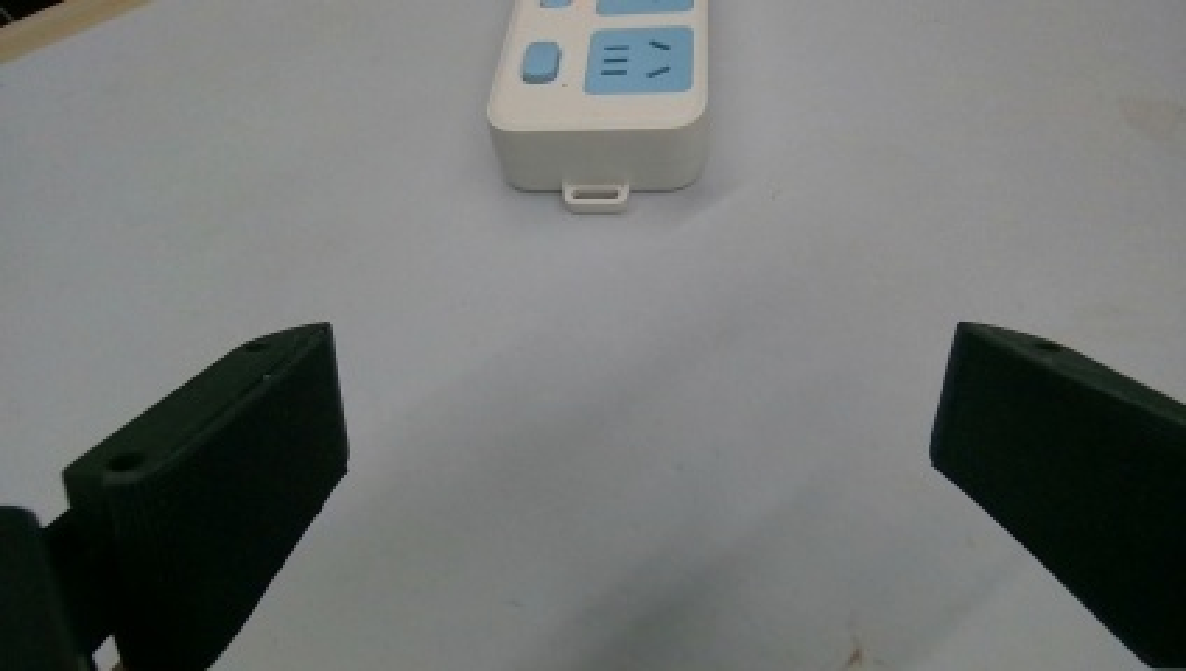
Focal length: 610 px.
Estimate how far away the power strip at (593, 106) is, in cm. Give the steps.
Actual size ≈ 6.8 cm
Endpoints: (490, 106), (706, 106)
Apparent size = 706 - 490 = 216 px
Depth = focal length × actual size / apparent size = 610 × 6.8 / 216 = 19.2 cm
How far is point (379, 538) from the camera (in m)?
0.158
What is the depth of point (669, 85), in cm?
19.0
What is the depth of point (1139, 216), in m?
0.180
